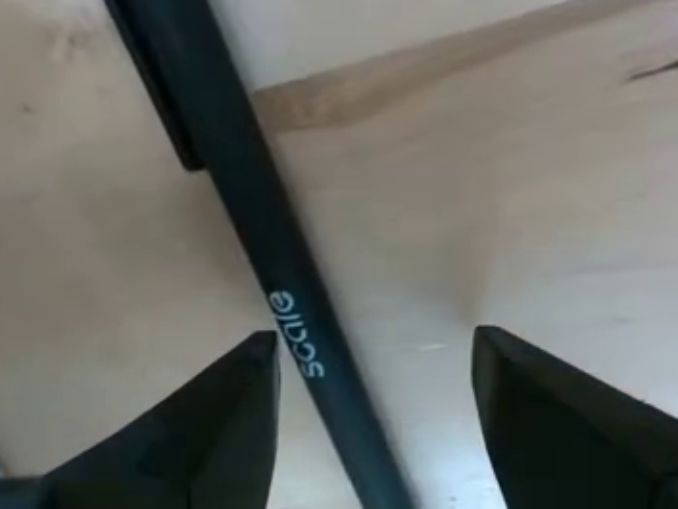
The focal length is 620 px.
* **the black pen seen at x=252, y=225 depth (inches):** 4
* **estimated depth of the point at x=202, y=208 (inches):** 4
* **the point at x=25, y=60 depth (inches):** 4
